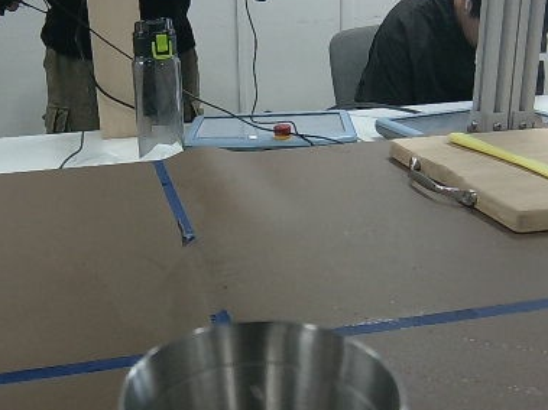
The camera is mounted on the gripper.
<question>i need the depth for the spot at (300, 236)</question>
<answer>about 50.0 centimetres</answer>
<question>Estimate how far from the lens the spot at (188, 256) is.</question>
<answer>about 46.7 centimetres</answer>
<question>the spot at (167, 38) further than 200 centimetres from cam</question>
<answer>no</answer>
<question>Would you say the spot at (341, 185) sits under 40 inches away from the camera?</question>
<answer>yes</answer>
